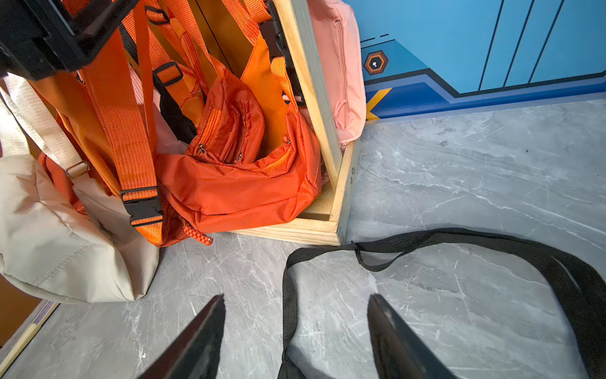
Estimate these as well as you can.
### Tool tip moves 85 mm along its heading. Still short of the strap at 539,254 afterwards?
yes

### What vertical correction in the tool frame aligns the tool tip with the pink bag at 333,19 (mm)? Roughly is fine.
up 155

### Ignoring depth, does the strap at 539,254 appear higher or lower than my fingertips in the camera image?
higher

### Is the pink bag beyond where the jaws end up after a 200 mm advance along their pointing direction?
yes

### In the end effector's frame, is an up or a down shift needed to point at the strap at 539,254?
down

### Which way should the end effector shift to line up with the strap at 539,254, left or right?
right

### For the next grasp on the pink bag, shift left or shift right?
right

